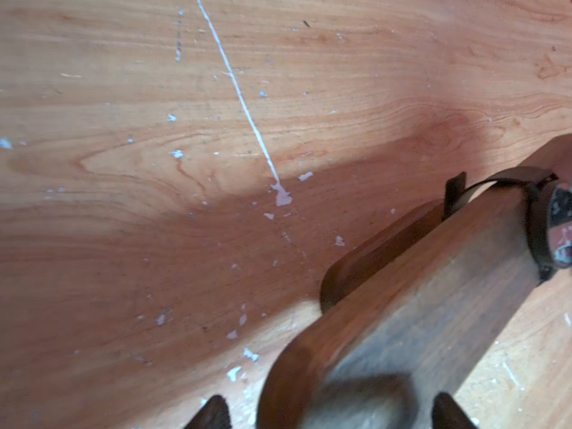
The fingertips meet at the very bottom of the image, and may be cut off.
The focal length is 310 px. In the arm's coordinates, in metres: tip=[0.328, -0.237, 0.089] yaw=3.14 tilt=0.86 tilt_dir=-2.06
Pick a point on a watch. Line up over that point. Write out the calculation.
Watch: at (550, 220)
Spot straight below the gripper: (327, 409)
Error right in the picture: about 0.100 m
Error up in the picture: about 0.065 m
Picture right, in the arm's axes = (cos(yaw), sin(yaw)) = (cos(3.14), sin(3.14)) = (-1.000, 0.002)
Picture up, in the arm's axes = (-sin(yaw), cos(yaw)) = (-0.002, -1.000)
Move = error right * picture right + error up * picture up = 0.100 * (-1.000, 0.002) + 0.065 * (-0.002, -1.000) = (-0.100, -0.065) m
Target = tip + move = (0.328, -0.237) + (-0.100, -0.065) = (0.228, -0.302) m
Distance to move = sqrt((-0.100)^2 + (-0.065)^2) = 0.119 m
Lined up to begin with (within 0.02 m)? 0.119 >= 0.02, so no
